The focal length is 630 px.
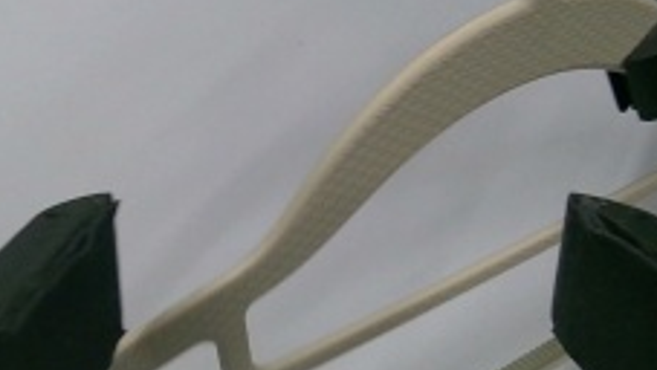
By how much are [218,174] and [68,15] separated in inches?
6.98

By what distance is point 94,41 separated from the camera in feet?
1.21

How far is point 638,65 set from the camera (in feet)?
0.52

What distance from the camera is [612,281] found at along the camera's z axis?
85mm

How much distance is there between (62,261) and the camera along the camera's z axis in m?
0.08

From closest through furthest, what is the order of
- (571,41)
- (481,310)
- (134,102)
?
(571,41), (481,310), (134,102)

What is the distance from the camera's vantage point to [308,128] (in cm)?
32.7

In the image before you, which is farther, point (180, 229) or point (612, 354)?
point (180, 229)

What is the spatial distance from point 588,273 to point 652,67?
3.63 inches

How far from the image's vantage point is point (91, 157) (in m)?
0.30

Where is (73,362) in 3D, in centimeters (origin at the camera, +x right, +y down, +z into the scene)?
(-3.2, 2.3, 7.7)

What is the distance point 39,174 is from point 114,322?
0.747 feet

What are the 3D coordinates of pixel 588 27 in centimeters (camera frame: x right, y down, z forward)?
(5.9, -3.6, 14.8)

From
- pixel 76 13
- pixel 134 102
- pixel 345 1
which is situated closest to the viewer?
pixel 134 102

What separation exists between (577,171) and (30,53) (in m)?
0.31

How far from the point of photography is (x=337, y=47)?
383mm

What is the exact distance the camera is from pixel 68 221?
0.08 metres

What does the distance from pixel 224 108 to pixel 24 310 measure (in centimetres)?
27.6

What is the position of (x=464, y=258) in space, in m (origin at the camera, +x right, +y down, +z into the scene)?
(0.057, 0.032, 0.274)

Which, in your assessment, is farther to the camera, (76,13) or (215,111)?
(76,13)

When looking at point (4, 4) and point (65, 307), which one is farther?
point (4, 4)

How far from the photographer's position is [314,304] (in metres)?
0.25
